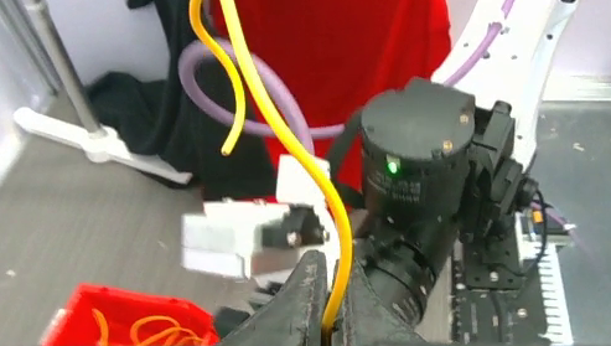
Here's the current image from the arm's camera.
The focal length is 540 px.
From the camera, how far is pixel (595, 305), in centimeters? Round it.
About 61 centimeters
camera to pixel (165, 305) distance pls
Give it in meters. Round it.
About 0.60 meters
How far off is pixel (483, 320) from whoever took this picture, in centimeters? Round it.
About 62 centimeters
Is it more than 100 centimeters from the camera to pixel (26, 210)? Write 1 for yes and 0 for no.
0
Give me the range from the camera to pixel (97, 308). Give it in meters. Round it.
About 0.64 meters
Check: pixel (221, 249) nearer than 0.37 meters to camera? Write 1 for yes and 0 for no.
1
